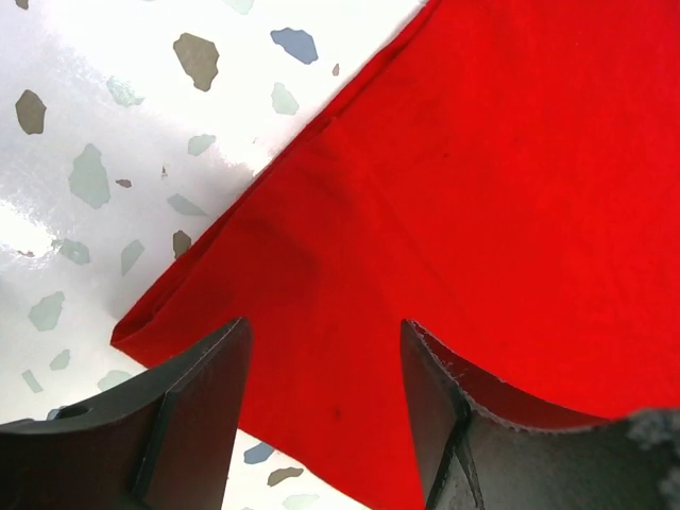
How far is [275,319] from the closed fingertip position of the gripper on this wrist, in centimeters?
4.9

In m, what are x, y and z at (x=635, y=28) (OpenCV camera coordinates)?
(0.158, -0.126, 0.224)

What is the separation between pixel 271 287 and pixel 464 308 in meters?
0.111

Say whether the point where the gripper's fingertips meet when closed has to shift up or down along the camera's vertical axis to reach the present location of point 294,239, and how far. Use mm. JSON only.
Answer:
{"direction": "up", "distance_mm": 33}

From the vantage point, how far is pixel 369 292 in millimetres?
205

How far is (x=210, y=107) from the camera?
0.517ft

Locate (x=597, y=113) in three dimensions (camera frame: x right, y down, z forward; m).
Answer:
(0.141, -0.082, 0.230)

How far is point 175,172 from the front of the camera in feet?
0.522

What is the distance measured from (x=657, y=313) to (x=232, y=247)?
310 mm

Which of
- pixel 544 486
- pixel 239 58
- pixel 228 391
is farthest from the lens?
pixel 239 58

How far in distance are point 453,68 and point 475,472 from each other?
17.6cm

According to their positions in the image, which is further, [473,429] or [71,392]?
[71,392]

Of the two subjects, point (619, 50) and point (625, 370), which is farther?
point (625, 370)

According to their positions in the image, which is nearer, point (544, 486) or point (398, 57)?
point (544, 486)

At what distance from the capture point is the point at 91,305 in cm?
16.1

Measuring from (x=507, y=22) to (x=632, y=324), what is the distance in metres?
0.230

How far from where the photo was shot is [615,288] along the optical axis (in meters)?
0.278

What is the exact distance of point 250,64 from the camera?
0.520 feet

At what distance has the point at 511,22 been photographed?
0.195 metres

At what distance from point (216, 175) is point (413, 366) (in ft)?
0.349

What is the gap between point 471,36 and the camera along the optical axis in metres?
0.189

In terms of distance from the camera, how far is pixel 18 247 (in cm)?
14.7

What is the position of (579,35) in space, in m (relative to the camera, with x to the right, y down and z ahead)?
(0.120, -0.115, 0.211)

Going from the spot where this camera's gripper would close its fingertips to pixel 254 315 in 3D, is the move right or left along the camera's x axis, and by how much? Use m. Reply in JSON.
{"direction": "left", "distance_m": 0.033}

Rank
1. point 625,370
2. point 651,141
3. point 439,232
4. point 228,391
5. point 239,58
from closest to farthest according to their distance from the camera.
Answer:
1. point 228,391
2. point 239,58
3. point 439,232
4. point 651,141
5. point 625,370

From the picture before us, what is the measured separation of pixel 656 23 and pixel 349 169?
0.652ft

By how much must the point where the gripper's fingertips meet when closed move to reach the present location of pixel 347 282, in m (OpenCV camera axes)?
(0.009, -0.013, 0.051)
